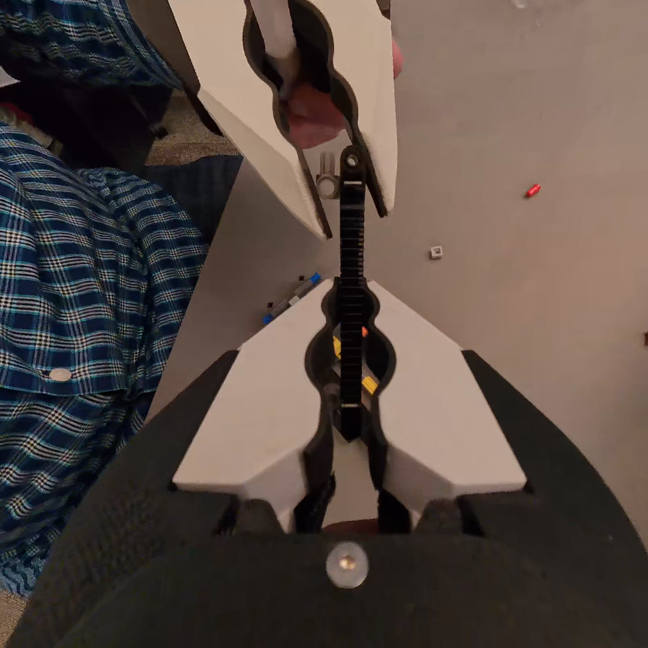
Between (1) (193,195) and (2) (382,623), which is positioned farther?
(1) (193,195)

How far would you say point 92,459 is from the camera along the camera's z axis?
28.8 cm

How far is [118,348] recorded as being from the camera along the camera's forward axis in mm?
267

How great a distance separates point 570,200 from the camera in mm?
247

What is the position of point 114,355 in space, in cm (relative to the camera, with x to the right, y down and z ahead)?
(-14.1, 2.1, 26.0)

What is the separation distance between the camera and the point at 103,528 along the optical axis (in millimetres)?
61

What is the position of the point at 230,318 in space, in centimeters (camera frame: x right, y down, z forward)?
(-7.6, -0.5, 30.9)

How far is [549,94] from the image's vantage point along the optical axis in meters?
0.277

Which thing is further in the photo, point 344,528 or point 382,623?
point 344,528

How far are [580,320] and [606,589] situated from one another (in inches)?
8.67

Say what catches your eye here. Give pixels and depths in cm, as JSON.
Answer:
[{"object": "black toothed rack", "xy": [351, 258], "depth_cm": 12.0}]

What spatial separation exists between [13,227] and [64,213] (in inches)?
1.99

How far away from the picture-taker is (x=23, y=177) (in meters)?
0.271

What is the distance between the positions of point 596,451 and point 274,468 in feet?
0.721

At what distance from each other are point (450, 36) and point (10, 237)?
394mm

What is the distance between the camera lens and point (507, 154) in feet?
0.898

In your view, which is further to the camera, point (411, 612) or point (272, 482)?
point (272, 482)

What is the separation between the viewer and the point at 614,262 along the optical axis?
0.226 m
